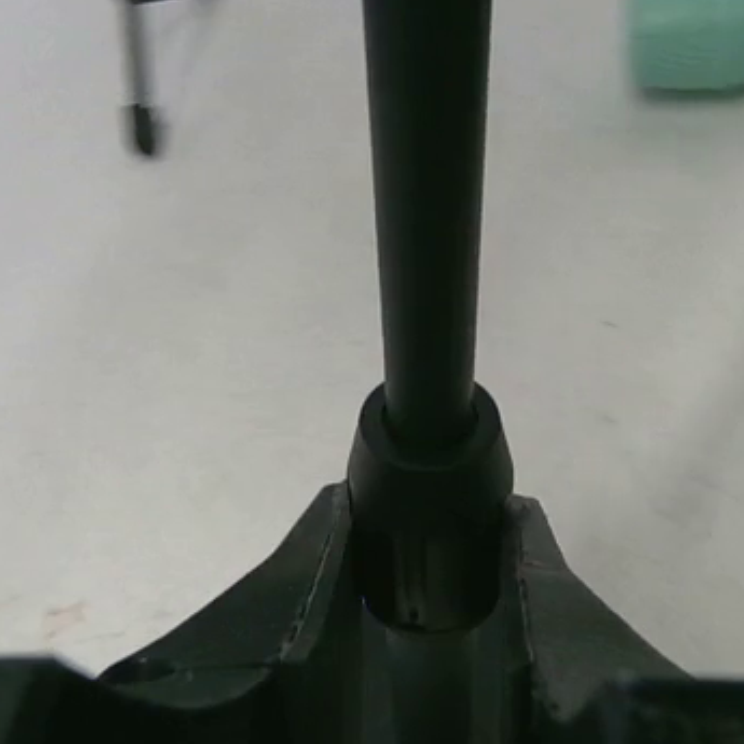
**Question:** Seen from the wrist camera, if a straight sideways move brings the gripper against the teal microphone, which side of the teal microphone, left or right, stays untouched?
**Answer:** Right.

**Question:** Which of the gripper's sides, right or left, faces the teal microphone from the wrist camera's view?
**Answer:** Right.

